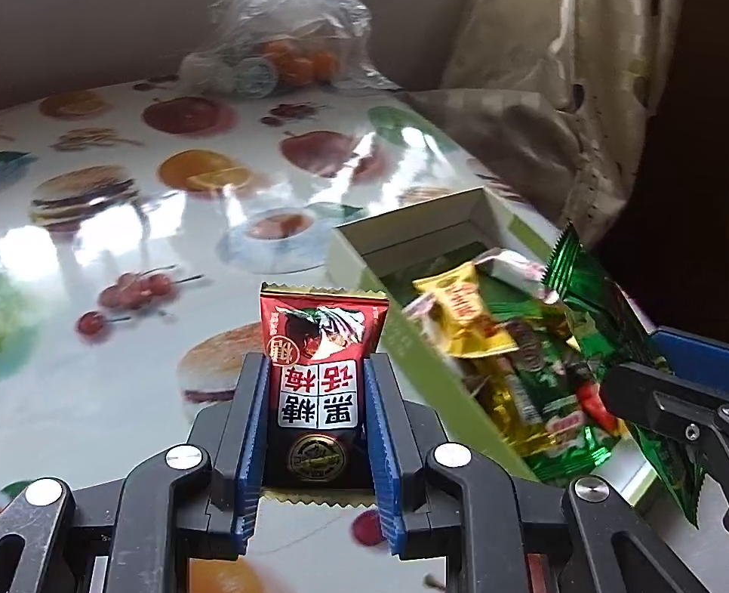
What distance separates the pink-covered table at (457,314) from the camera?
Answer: I can't spot any pink-covered table.
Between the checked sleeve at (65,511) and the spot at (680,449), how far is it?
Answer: There isn't a checked sleeve in this view.
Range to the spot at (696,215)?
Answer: ~30 inches
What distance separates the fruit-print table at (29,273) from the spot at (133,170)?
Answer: ~5 inches
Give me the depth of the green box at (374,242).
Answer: ~13 inches
